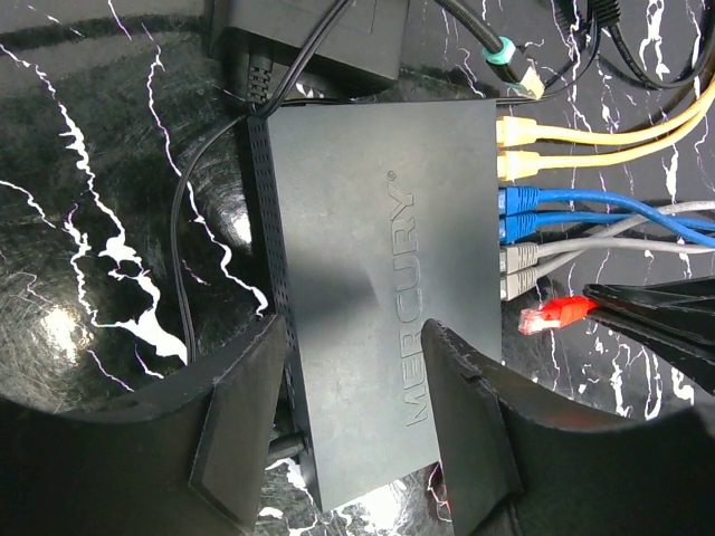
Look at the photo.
Comparing the black adapter at (307,34) and the red plug at (555,314), the more distant object is the red plug.
The estimated distance from the switch at (369,246) to the spot at pixel (129,324) is 9 centimeters.
Of the spot at pixel (448,340) and the switch at (369,246), the one with the larger depth is the switch at (369,246).
